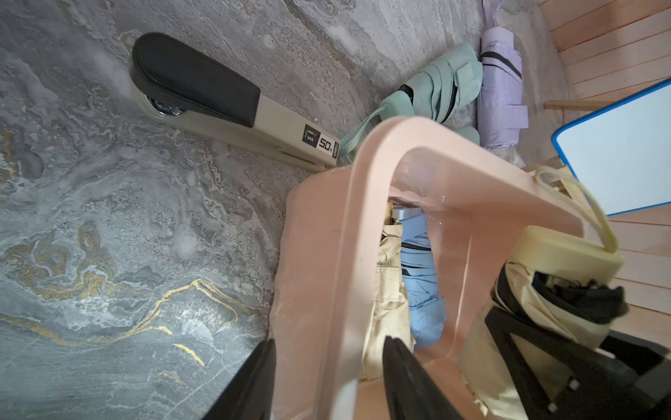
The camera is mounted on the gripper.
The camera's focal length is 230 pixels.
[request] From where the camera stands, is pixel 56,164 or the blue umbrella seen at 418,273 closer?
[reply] It's pixel 56,164.
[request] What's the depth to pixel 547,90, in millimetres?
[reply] I'd estimate 490 millimetres.
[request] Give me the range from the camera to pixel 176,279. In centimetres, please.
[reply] Looks like 18.2 centimetres.
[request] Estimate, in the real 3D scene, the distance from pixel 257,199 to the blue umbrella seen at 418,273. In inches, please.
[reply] I'd say 7.4 inches.
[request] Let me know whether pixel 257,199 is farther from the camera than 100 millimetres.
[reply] Yes.
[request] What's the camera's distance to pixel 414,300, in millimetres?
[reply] About 264 millimetres from the camera.
